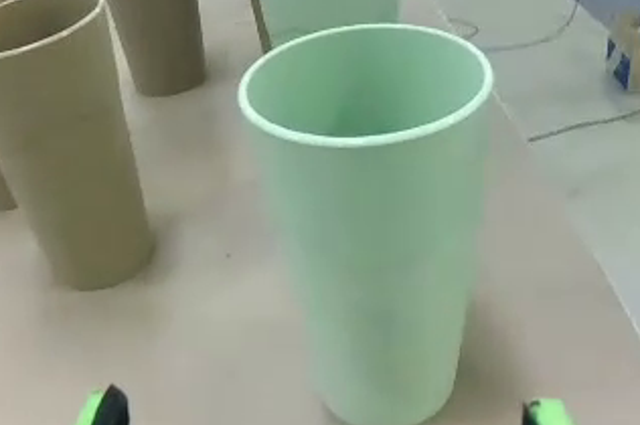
Prompt: If a strip of tape covers one side edge of the picture far enough to hide the tan cup near [33, 63] but not the mint cup near [369, 116], which edge is it on: left or right?
A: left
B: right
Response: A

Prompt: To check whether a tray fits between them, you run a ruler from the mint cup near [369, 116] toward the tan cup near [33, 63]. Which way in the picture does it point, right or left?
A: left
B: right
Response: A

